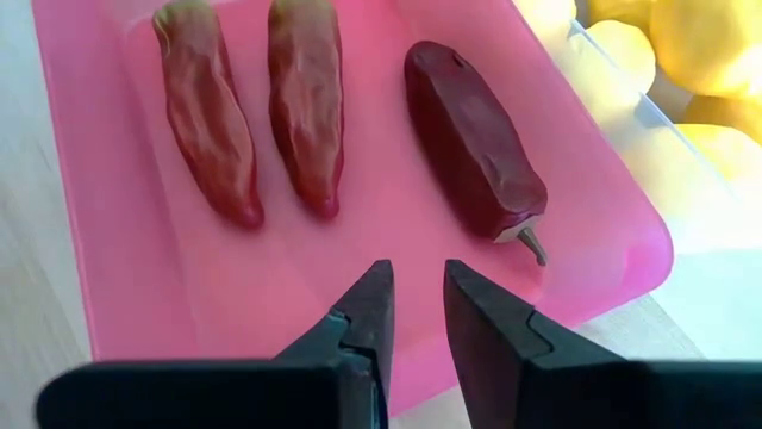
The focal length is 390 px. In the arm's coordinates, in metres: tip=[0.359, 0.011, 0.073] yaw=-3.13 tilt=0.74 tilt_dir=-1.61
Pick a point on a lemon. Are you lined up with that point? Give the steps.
Lemon: pixel (705, 30)
Where the gripper would land, going straight down: (394, 314)
Offset right in the image ≈ 0.138 m
Offset up in the image ≈ 0.120 m
Image right, in the arm's axes = (cos(yaw), sin(yaw)) = (cos(-3.13), sin(-3.13)) = (-1.000, -0.012)
Image up, in the arm's axes = (-sin(yaw), cos(yaw)) = (0.012, -1.000)
Move = offset right × image right + offset up × image up = 0.138 × (-1.000, -0.012) + 0.120 × (0.012, -1.000) = (-0.137, -0.122) m
New position = tip + move = (0.359, 0.011) + (-0.137, -0.122) = (0.222, -0.111) m
Length of the move = √((-0.137)² + (-0.122)²) = 0.183 m
Lined up (within 0.02 m)? 0.183 ≥ 0.02, so no
